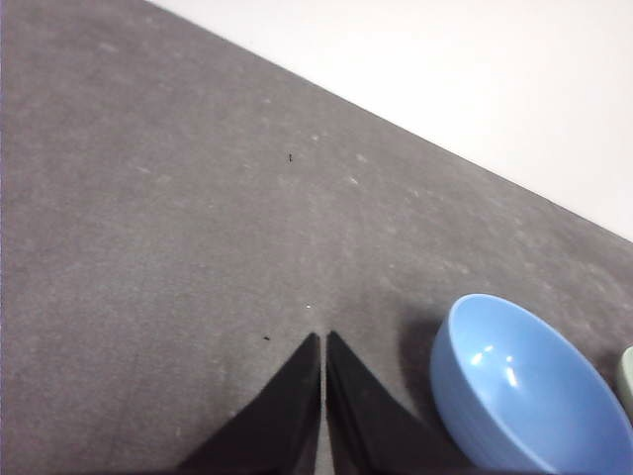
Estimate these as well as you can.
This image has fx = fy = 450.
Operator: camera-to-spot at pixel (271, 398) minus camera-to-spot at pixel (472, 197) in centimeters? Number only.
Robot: -56.0
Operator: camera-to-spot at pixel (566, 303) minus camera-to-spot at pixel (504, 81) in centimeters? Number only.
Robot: -18.0
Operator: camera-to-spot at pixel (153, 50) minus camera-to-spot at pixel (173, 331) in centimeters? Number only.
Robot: 26.1
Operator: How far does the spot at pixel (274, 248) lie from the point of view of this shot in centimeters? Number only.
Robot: 33.9
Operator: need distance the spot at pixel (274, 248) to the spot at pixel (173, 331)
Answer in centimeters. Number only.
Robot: 11.3
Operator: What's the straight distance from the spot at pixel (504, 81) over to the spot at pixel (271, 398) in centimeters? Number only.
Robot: 73.7
